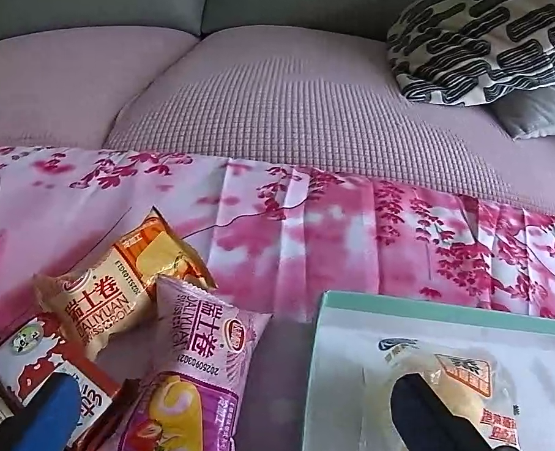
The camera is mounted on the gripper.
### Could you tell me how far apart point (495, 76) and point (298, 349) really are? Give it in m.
0.439

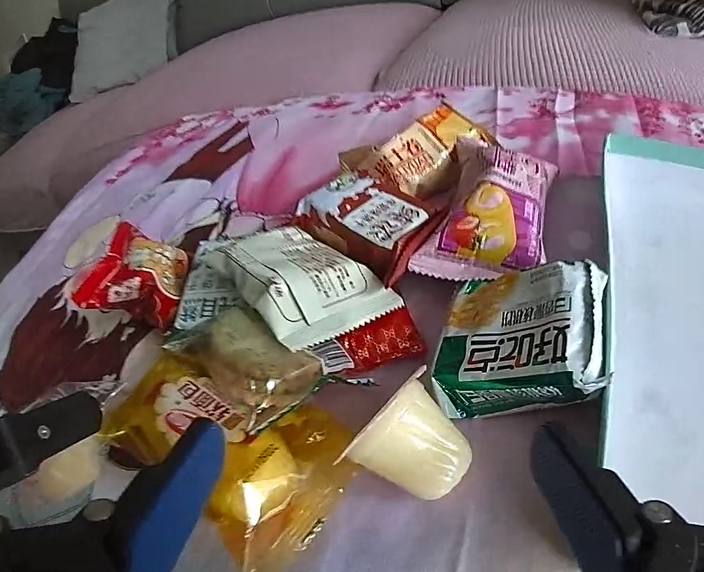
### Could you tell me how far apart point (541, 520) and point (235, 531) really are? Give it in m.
0.107

